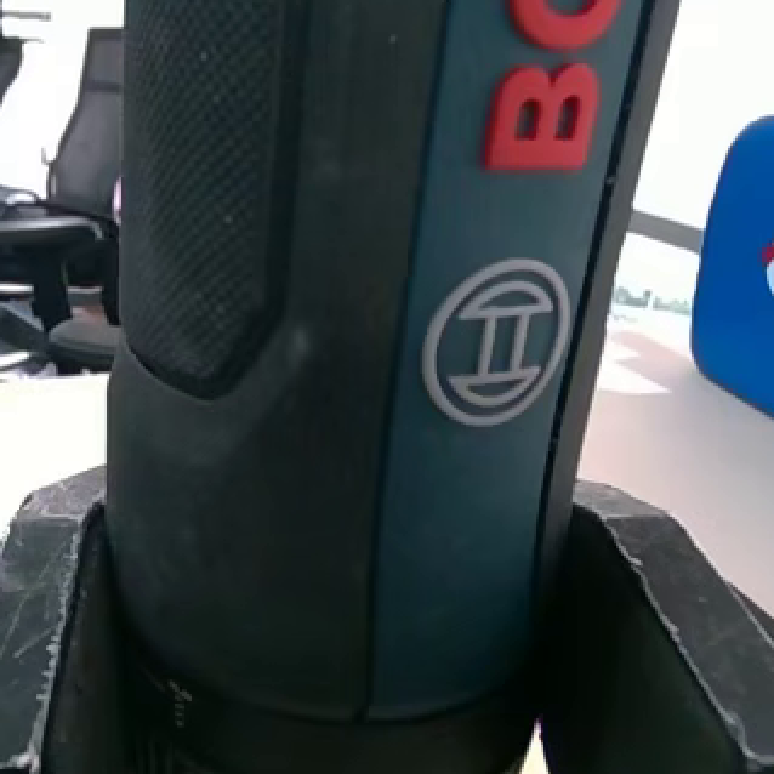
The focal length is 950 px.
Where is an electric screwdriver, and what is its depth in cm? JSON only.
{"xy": [401, 18], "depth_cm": 5.3}
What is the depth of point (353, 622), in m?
0.064
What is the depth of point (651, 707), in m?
0.063
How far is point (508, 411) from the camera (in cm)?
6.1
